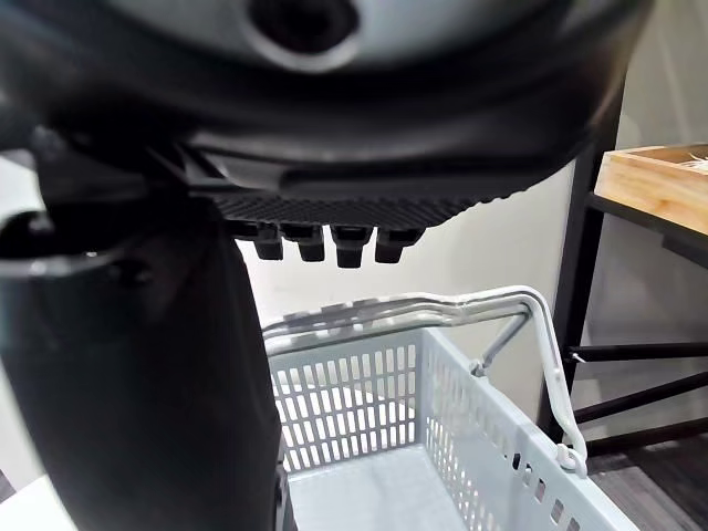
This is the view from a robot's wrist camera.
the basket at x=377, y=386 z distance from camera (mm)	442
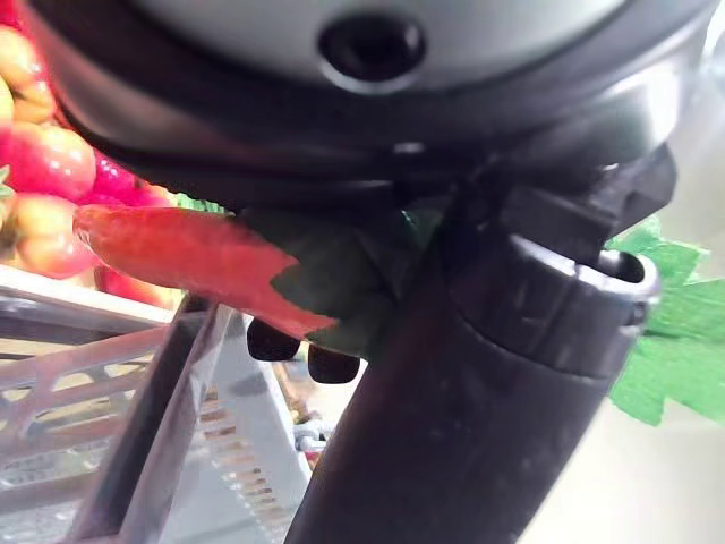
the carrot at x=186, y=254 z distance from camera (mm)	89
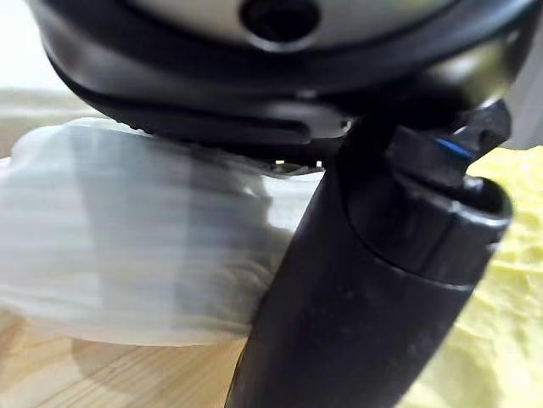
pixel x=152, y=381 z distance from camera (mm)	114
